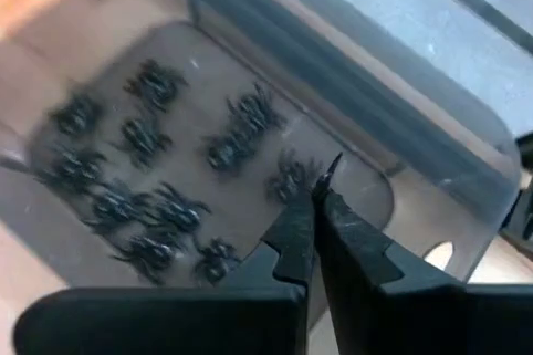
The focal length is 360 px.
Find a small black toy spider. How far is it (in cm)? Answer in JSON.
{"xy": [76, 117], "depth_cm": 19.4}
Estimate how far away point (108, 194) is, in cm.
18.3
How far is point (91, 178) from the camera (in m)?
0.185
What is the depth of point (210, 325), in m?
0.035
